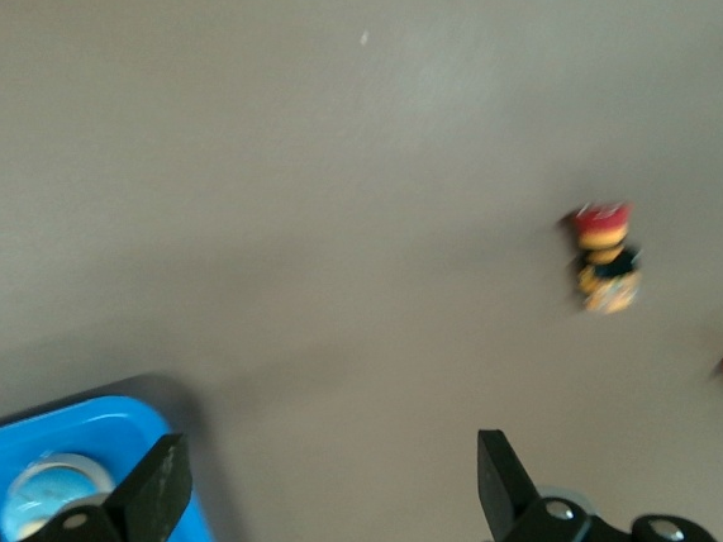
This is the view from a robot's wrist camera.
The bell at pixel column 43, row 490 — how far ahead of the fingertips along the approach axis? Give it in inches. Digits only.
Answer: 5.8
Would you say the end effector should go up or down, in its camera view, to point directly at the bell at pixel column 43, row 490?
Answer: down
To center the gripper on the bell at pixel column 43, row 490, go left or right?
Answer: left
